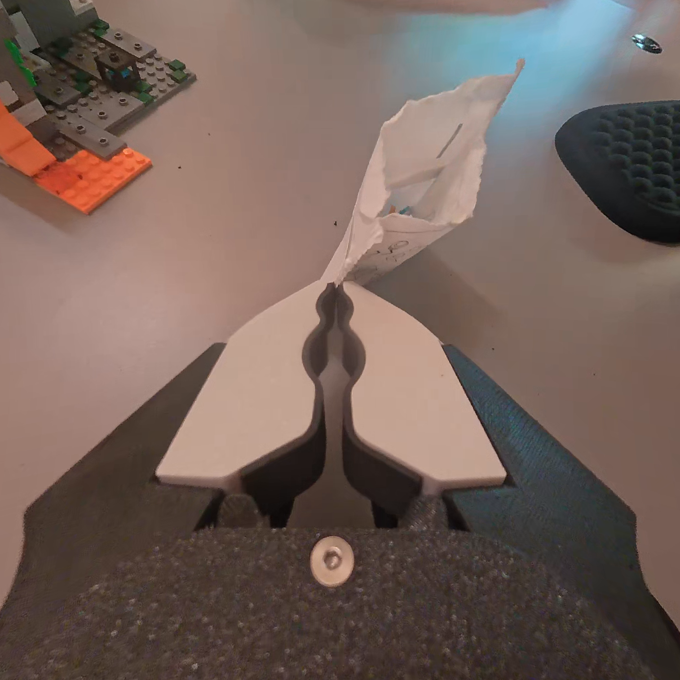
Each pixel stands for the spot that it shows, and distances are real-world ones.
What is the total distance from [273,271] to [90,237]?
94mm

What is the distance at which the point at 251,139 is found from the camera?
22.6 cm

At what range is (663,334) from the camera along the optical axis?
0.220 m

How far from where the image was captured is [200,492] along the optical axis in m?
0.063

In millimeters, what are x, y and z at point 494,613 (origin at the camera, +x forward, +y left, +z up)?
(48, -19, -33)

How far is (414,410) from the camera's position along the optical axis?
0.078 metres

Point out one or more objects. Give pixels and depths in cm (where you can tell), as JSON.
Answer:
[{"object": "brick model", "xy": [24, 67]}, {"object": "torn white paper bag", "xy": [416, 179], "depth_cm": 12.8}, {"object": "grey table", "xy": [234, 254], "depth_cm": 19.2}]

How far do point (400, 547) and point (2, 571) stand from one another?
154 millimetres

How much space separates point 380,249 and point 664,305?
223mm

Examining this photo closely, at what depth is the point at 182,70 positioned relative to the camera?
0.232m

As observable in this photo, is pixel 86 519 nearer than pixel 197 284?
Yes

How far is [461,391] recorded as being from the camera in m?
0.083

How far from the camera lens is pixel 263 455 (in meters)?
0.068

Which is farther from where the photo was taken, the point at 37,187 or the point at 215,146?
the point at 215,146

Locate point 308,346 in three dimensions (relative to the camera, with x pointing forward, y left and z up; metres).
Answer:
(0.095, 0.008, -0.001)

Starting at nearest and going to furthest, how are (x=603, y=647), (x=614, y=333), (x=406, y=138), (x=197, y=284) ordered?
(x=603, y=647)
(x=406, y=138)
(x=197, y=284)
(x=614, y=333)

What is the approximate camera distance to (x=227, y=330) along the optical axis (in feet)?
0.576

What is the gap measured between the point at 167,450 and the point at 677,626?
0.218 meters
